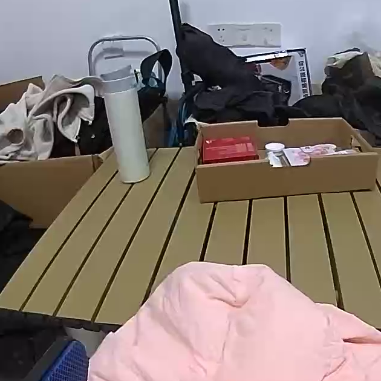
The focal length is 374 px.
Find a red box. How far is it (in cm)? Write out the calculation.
Position in the image: (231, 148)
Opposite edges: (201, 151), (255, 147)
Size in pixels = sqrt((255 - 201)^2 + (151 - 147)^2) = 54 px
Physical size ≈ 10.6 cm
Distance from the camera = focal length * physical size / size in pixels = 374 * 10.6 / 54 = 73.4 cm
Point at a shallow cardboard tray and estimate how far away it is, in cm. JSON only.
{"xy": [282, 190], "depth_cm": 62.0}
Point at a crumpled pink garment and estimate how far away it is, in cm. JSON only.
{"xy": [246, 374], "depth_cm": 28.9}
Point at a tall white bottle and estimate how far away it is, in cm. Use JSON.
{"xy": [126, 126], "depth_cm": 63.8}
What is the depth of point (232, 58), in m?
1.03
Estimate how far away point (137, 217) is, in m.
0.60
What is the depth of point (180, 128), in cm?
94.2
